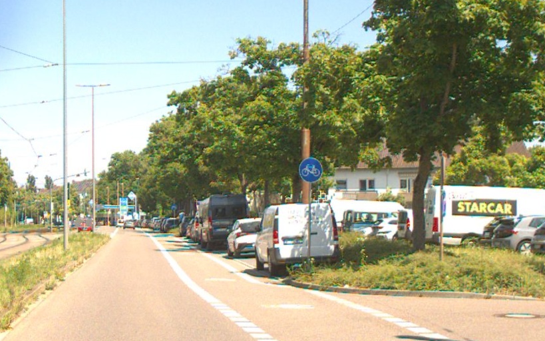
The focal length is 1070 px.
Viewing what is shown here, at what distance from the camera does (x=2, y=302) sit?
15.7 metres

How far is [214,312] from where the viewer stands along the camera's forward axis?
1728 centimetres

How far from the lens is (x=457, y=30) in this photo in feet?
82.0

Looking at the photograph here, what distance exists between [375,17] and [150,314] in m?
10.8

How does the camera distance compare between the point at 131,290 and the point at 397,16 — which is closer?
the point at 131,290

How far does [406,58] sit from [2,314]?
1419 cm

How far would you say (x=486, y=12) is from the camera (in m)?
24.1

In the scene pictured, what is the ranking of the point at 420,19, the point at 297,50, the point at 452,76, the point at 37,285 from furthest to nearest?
the point at 297,50 > the point at 452,76 > the point at 420,19 > the point at 37,285

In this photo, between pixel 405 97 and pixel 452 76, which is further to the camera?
pixel 405 97

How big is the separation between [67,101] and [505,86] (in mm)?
20710

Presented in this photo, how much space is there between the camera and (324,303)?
19.8m

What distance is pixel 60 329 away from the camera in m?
14.4

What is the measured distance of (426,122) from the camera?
1035 inches

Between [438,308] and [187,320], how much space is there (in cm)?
491

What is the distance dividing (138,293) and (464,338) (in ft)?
28.7

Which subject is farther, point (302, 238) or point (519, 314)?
point (302, 238)

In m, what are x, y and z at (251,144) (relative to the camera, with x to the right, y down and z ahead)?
(-0.94, -1.13, 48.27)

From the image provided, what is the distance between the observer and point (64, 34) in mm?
41779

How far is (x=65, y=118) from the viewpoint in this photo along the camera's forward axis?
4172 centimetres

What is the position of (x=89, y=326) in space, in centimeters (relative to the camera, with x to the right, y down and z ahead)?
(-258, 209, 1498)

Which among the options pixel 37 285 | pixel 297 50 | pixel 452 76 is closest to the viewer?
pixel 37 285

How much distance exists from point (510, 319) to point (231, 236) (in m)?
26.9

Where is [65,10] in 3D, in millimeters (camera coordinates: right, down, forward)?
(-8130, -6029, 41871)
